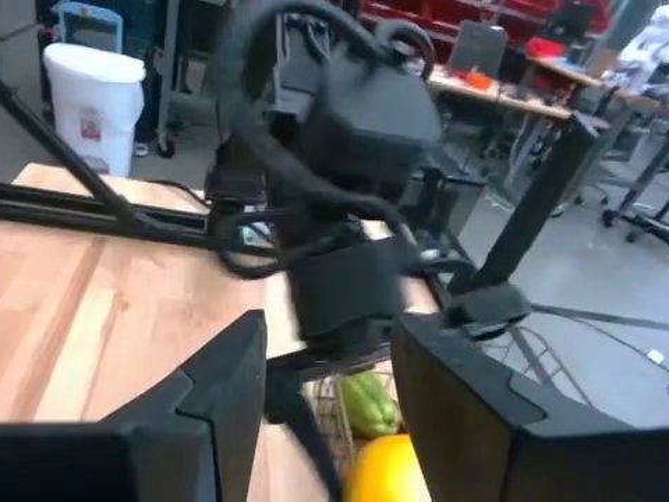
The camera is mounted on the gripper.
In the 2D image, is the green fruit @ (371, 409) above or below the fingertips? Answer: Below.
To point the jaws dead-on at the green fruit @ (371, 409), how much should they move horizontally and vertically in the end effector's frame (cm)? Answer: Right by 7.3 centimetres; down by 25.2 centimetres.
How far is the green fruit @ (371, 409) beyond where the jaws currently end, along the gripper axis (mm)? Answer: 274 millimetres.
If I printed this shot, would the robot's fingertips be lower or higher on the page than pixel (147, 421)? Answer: Higher.
